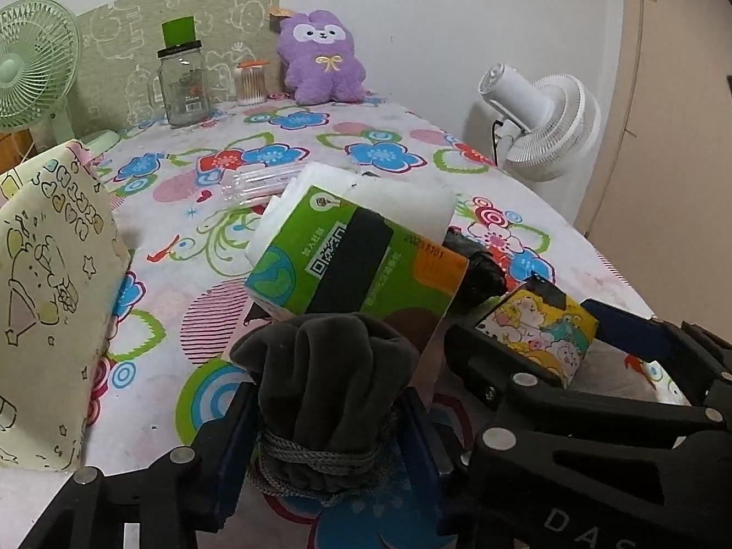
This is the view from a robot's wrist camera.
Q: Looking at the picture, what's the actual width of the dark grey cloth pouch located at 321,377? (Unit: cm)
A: 4.7 centimeters
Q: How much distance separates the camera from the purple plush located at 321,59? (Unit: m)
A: 0.443 meters
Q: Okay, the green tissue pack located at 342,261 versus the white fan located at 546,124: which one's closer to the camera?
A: the green tissue pack
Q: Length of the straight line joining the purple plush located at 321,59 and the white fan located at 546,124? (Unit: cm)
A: 47.7 centimeters
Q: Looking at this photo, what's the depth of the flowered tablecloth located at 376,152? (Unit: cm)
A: 32.1 centimeters
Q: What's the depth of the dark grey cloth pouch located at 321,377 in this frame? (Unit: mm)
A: 92 millimeters
